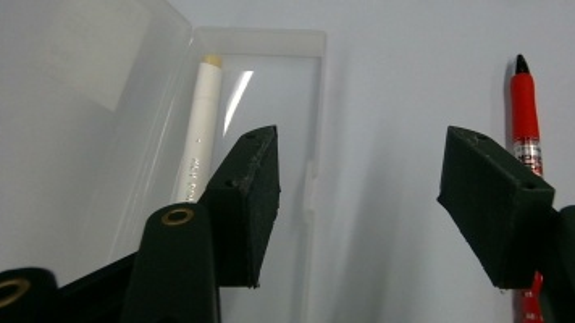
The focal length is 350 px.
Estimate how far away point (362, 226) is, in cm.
15.8
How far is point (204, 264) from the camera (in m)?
0.055
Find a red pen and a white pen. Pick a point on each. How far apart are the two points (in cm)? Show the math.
Red pen: pixel (525, 118), depth ≈ 17.0 cm
White pen: pixel (201, 125), depth ≈ 16.9 cm
Gap in the image plane ≈ 15.7 cm
Depth gap = 17.0 − 16.9 = 0.1 cm
Straight-line distance = √(gap in the image plane² + depth gap²) = √(15.7² + 0.1²) = 15.7 cm
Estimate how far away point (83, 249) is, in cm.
13.9
